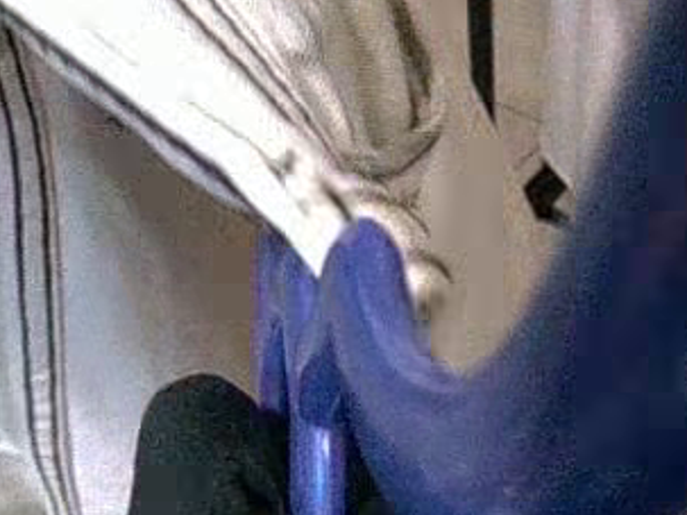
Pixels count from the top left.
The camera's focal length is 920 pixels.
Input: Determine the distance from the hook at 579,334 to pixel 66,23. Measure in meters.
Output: around 0.059 m
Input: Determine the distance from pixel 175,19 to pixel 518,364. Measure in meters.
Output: around 0.050 m
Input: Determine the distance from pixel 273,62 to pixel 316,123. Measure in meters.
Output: around 0.008 m
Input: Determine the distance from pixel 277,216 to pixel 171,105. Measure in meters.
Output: around 0.016 m
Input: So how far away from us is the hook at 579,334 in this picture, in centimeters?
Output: around 6.0 cm
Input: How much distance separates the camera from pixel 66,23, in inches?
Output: around 3.5 in
